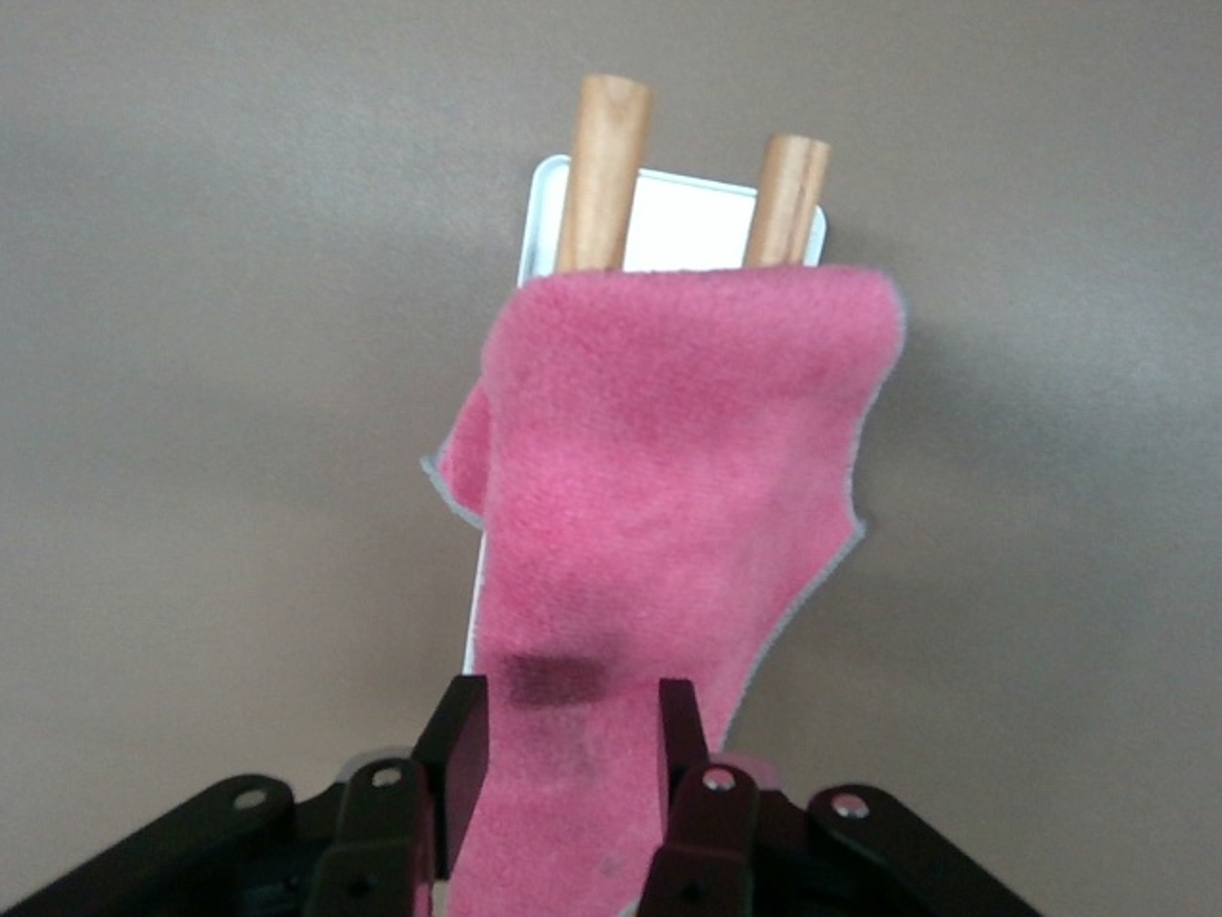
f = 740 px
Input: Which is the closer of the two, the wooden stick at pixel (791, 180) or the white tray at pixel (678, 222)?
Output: the wooden stick
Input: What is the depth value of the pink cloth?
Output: 16.2 cm
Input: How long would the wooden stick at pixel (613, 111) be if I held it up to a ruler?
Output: 3.7 cm
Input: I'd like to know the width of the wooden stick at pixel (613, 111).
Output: 1.3 cm
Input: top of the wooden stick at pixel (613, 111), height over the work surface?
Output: 13.0 cm
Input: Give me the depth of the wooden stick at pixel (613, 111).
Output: 14.7 cm
